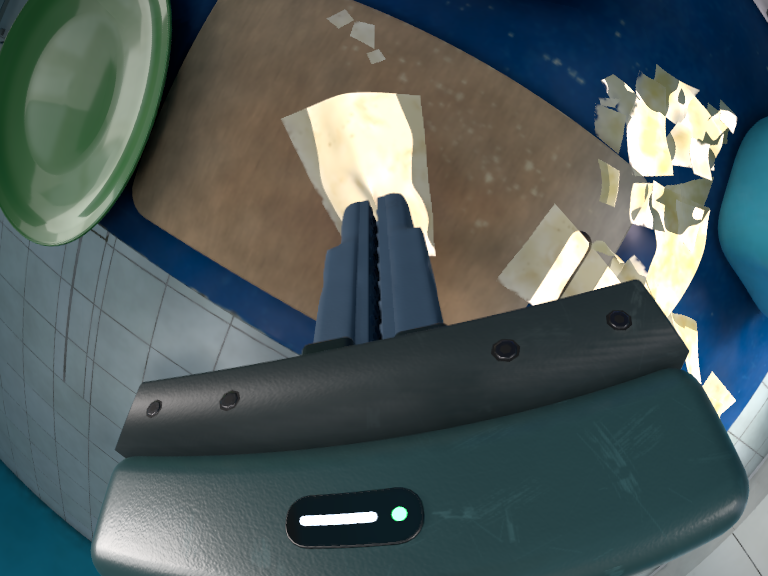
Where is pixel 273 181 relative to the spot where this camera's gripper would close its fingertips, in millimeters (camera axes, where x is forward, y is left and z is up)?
(20, 50, 23)

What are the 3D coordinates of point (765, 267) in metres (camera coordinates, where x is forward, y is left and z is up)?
(0.117, -0.179, 0.010)

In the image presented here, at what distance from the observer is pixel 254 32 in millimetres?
151

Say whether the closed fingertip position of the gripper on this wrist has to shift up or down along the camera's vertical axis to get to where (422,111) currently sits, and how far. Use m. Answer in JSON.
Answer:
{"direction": "up", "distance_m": 0.050}

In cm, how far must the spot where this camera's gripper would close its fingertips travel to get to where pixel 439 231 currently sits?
3.3

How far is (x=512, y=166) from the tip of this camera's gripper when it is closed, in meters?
0.066

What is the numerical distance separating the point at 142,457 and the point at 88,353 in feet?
4.123

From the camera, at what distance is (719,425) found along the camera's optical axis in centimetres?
3.7

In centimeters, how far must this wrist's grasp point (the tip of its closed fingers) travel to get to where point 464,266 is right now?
4.8

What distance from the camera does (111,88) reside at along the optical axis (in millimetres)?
163

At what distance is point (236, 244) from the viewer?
180 millimetres

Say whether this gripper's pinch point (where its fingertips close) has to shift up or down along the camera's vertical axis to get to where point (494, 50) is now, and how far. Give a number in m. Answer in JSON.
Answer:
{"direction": "up", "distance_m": 0.085}

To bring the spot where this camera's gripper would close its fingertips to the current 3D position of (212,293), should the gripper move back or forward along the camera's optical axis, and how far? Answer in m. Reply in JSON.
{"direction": "forward", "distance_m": 0.046}

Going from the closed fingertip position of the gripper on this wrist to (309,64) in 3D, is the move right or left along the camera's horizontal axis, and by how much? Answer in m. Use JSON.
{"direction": "left", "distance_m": 0.032}

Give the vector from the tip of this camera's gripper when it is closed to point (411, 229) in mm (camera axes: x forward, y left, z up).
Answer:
(-32, -10, -9)

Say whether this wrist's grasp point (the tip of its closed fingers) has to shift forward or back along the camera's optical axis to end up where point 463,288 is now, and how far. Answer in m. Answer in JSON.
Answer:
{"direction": "forward", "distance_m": 0.026}

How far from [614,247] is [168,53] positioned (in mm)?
239

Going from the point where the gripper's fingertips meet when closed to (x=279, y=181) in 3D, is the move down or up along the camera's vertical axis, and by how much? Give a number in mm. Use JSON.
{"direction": "up", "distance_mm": 22}

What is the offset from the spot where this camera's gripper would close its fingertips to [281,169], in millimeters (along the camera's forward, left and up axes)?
(18, 46, 28)

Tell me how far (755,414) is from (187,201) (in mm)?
1584
